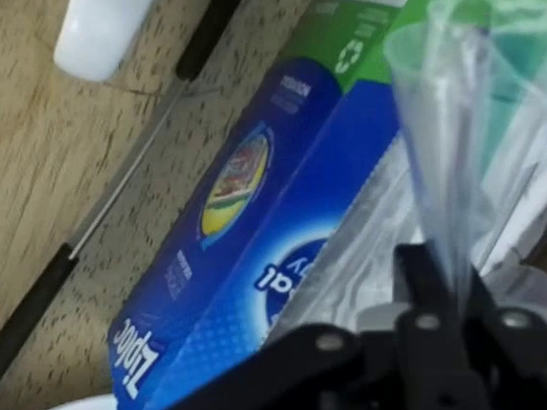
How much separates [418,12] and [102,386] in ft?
0.66

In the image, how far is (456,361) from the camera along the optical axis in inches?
4.37

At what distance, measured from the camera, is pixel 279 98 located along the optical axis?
246 mm

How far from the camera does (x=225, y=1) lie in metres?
0.25

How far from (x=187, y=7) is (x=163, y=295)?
0.11m

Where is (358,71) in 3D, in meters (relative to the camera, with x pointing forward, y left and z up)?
(0.203, -0.025, 0.039)

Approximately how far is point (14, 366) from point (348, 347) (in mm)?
208

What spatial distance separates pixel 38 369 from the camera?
0.949 feet

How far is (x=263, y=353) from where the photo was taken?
0.12 m

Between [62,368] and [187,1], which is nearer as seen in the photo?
[187,1]

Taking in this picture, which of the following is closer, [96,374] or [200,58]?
[200,58]

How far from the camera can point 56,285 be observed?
0.851ft

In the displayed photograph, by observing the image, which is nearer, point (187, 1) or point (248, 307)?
point (248, 307)

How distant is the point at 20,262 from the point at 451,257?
18.5 centimetres

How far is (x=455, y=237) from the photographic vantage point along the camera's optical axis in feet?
0.48

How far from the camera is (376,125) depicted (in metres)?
0.20

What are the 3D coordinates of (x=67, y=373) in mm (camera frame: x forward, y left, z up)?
(293, 85, -69)

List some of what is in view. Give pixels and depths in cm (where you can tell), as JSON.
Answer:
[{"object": "clear bag", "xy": [453, 108]}, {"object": "blue Ziploc box", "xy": [252, 233], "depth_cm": 20.8}]
